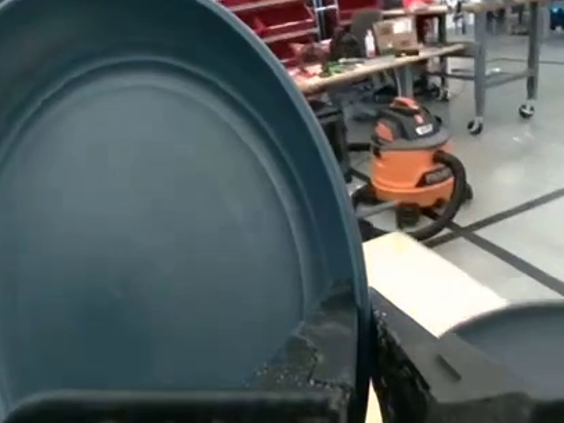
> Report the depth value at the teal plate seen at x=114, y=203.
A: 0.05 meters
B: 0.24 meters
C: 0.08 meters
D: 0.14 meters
D
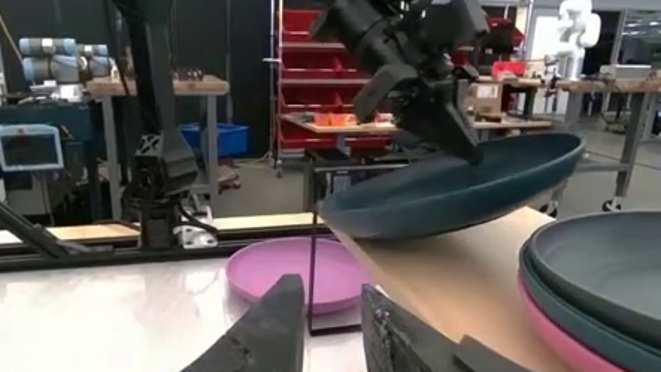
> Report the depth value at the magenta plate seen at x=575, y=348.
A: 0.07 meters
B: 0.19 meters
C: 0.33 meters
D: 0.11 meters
B
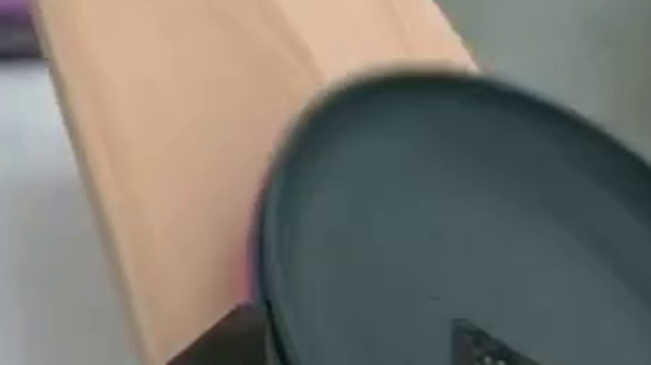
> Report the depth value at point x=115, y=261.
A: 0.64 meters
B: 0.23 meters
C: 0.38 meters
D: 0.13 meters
B
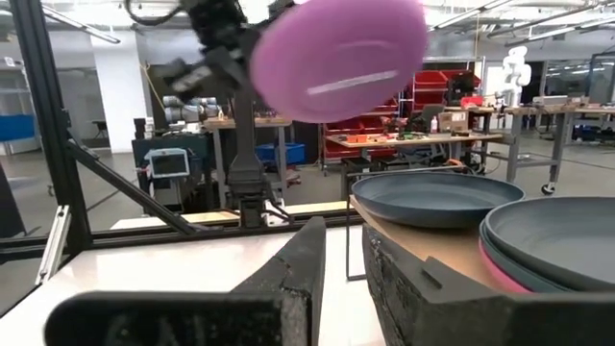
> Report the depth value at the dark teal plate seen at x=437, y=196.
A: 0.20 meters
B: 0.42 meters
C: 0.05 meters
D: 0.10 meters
B
